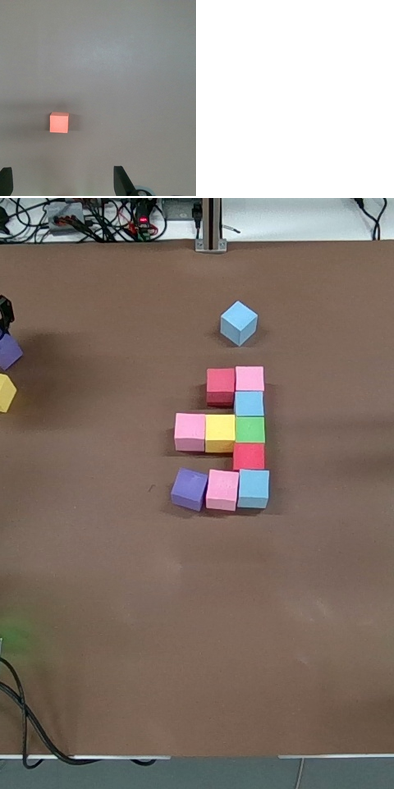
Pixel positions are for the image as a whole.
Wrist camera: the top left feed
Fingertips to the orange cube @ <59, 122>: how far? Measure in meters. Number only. 0.428
